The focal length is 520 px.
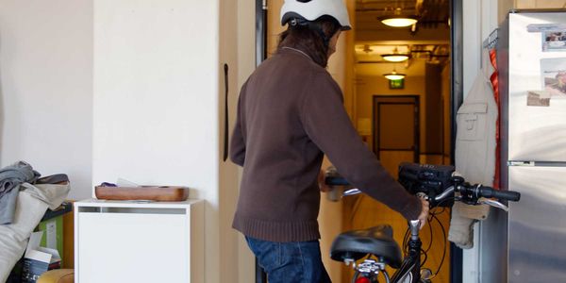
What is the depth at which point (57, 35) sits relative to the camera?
3.54m

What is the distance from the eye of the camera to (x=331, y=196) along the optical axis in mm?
1960

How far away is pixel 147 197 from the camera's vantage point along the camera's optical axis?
244 cm

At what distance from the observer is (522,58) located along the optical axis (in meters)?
2.28

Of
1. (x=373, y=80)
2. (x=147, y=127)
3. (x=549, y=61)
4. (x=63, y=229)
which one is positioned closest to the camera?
(x=549, y=61)

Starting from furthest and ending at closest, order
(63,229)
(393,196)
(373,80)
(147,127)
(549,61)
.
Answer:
(373,80)
(63,229)
(147,127)
(549,61)
(393,196)

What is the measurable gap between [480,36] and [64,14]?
267cm

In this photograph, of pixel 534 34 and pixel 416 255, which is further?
pixel 534 34

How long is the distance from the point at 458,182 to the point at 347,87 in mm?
3169

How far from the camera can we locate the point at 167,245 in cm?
236

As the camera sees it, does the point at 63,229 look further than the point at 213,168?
Yes

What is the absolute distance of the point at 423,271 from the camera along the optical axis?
1.89 meters

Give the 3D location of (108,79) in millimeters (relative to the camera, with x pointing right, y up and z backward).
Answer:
(-895, 318, -2686)

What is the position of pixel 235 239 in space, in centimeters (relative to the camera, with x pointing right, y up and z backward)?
(-27, -55, -295)

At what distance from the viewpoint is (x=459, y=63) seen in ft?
9.54

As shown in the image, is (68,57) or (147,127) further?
(68,57)

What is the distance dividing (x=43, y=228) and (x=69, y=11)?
58.6 inches

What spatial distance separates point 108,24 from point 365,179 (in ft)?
5.99

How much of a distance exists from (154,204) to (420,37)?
7126 millimetres

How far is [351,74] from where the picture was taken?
5.66 metres

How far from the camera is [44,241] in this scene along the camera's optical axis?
299cm

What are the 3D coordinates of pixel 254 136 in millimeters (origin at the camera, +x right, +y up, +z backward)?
(-85, 15, -1549)

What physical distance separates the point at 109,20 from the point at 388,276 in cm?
196
